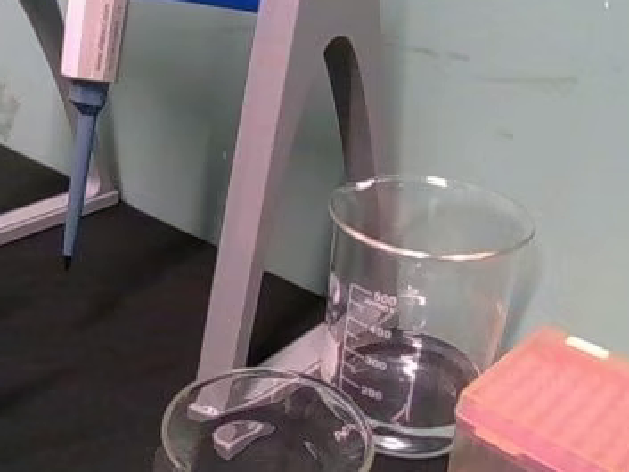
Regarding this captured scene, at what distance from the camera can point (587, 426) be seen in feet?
1.020

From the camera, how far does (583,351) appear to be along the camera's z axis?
35.8 cm

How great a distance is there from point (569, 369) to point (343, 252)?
0.396ft

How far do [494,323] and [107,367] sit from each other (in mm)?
215

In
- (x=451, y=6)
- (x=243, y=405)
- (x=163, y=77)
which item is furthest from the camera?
(x=163, y=77)

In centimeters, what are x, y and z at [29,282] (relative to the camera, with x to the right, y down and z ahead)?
(-20.2, 3.3, 47.6)

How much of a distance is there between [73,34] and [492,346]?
25.5 centimetres

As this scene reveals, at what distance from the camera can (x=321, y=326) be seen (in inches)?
17.02

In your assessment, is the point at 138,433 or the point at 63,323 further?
the point at 63,323

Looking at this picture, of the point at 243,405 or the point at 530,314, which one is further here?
the point at 530,314

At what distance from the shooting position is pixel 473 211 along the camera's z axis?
0.368m

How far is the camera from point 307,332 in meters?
0.450

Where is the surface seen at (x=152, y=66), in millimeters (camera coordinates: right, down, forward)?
(-126, -131, 535)

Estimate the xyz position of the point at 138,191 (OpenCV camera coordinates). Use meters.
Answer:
(-0.153, -0.039, 0.596)

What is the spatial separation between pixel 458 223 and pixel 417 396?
0.091 meters

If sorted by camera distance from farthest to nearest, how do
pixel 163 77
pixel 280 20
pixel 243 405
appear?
pixel 163 77 → pixel 280 20 → pixel 243 405

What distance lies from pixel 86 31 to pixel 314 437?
0.838 feet

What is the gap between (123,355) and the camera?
1.346 feet

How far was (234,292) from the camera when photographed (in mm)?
325

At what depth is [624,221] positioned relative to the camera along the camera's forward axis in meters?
0.352

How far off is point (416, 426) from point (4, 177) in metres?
0.483

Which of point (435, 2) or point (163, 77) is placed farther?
point (163, 77)

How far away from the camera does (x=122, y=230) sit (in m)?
0.560
